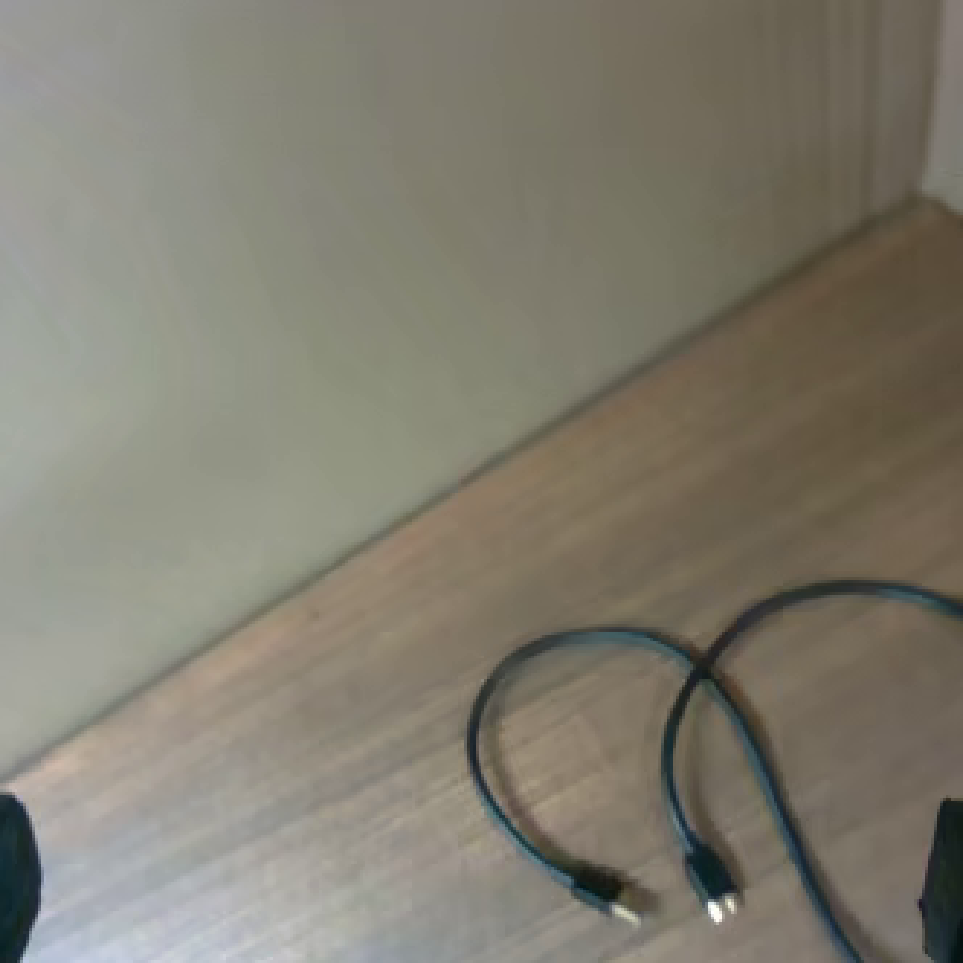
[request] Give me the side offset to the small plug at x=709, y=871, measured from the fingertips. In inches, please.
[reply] It comes to 3.4 inches to the right.
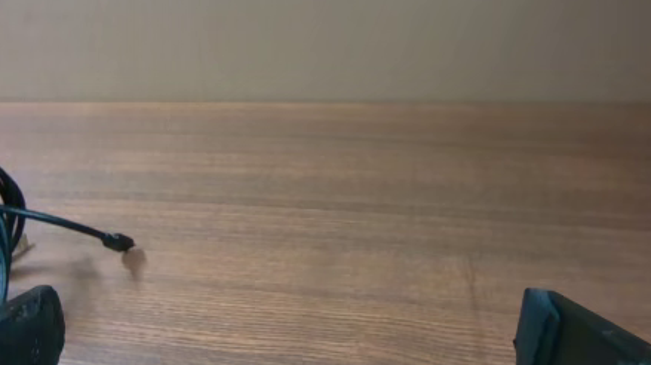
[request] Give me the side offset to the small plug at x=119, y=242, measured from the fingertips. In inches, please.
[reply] It comes to 5.6 inches to the left.
